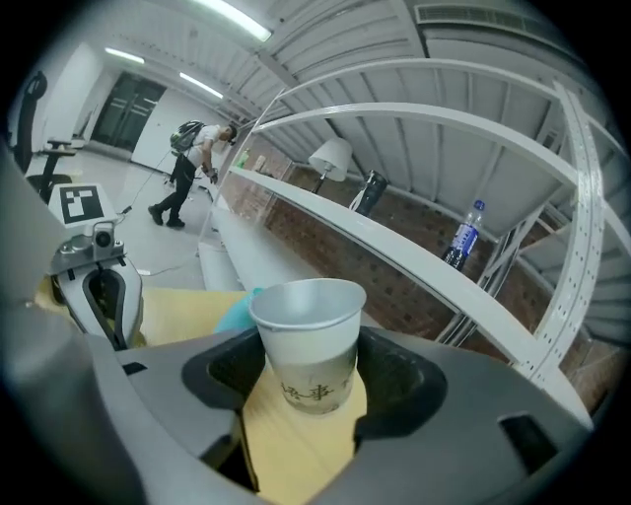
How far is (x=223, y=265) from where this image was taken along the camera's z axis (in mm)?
1311

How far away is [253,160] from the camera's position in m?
2.493

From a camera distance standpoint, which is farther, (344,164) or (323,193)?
(323,193)

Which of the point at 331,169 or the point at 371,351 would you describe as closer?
the point at 371,351

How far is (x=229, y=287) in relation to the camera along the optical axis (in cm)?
110.2

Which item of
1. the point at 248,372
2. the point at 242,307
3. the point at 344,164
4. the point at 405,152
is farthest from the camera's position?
the point at 344,164

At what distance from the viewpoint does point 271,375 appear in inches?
7.61

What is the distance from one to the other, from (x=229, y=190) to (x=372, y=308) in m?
3.494

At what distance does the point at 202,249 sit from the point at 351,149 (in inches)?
61.10

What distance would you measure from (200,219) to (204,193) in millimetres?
2577

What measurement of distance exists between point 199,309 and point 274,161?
7.590 feet

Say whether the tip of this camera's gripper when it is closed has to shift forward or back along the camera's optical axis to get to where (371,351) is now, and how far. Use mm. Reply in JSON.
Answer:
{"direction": "back", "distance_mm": 34}

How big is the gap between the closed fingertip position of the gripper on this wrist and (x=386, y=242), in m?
0.264

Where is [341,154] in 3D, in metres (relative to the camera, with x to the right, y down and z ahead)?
(0.145, -0.491, 0.648)

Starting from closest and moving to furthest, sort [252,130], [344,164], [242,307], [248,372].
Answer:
[248,372] → [242,307] → [344,164] → [252,130]

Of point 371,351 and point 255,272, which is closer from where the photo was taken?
point 371,351

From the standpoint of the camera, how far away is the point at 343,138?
2.266 ft

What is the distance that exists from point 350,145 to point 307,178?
87.4 cm

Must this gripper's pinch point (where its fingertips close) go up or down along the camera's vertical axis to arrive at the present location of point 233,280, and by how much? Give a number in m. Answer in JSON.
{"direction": "down", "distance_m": 0.183}

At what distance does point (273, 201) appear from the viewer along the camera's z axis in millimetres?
1710

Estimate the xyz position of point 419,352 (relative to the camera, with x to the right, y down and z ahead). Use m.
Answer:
(0.047, 0.044, 0.050)

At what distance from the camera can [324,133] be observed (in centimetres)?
70.1

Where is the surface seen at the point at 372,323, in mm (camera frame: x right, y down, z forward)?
(344, 399, 777)

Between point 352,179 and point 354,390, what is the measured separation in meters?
1.270

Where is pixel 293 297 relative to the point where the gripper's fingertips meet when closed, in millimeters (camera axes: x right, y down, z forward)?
(-7, -20, 2)

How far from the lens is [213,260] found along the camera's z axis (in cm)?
127.9

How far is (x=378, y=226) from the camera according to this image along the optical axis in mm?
315
